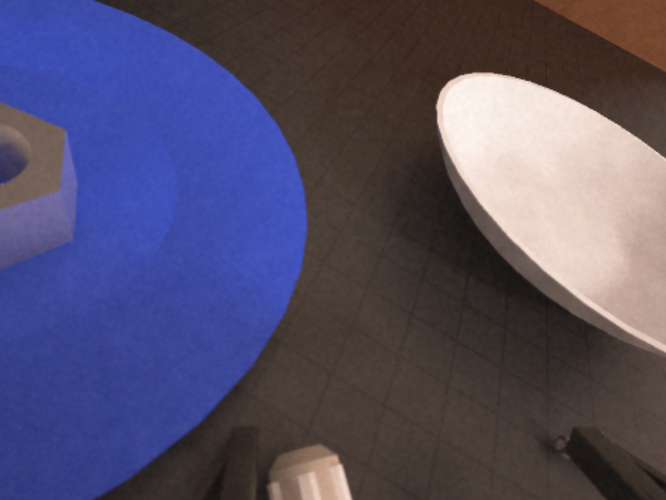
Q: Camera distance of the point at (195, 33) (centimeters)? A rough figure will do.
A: 19 cm
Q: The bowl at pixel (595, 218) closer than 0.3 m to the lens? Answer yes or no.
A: yes
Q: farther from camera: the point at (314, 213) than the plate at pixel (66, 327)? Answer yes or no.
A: yes
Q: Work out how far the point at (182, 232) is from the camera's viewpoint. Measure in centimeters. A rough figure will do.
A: 11 cm
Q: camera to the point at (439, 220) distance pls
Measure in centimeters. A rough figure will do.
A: 18 cm
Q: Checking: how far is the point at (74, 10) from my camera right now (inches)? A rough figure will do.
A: 6 in
